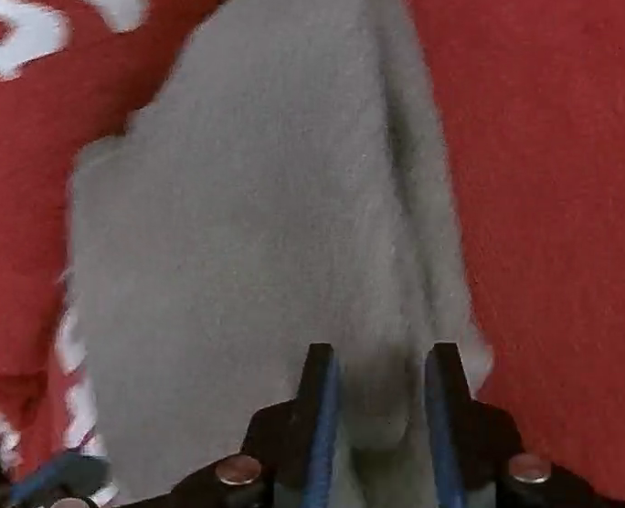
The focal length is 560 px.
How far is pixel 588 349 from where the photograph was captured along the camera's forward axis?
144 millimetres

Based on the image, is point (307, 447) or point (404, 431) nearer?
point (307, 447)

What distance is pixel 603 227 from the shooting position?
143 mm

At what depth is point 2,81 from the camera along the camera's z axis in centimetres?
29.4

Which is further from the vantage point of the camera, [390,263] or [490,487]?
[390,263]

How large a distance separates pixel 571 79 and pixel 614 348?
81 millimetres

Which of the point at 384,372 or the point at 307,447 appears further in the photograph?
the point at 384,372

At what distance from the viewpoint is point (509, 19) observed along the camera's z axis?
16.7 cm

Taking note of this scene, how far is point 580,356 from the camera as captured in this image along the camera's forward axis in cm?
14.5

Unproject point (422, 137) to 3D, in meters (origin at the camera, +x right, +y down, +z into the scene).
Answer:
(0.036, -0.038, 0.181)

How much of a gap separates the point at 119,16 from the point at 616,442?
30.5cm

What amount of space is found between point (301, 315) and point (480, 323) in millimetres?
56

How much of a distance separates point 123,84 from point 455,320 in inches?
9.89

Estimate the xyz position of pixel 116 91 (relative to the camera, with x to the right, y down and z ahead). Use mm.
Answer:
(-122, -97, 322)

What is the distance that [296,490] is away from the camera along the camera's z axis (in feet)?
0.27

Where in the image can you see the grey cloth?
[261, 193]

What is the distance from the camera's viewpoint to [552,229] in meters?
0.15

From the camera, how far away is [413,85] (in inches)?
7.25
